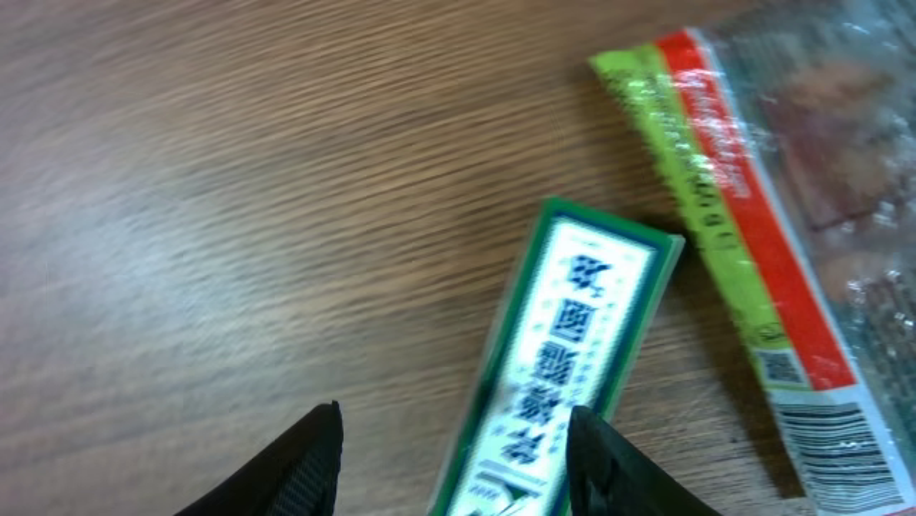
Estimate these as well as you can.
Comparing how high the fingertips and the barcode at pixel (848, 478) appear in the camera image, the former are higher.
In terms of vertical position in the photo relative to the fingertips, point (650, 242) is further up.
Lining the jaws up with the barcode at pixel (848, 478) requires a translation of 0.096 m right and 0.024 m down.
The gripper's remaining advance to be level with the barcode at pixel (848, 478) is 0.008 m.
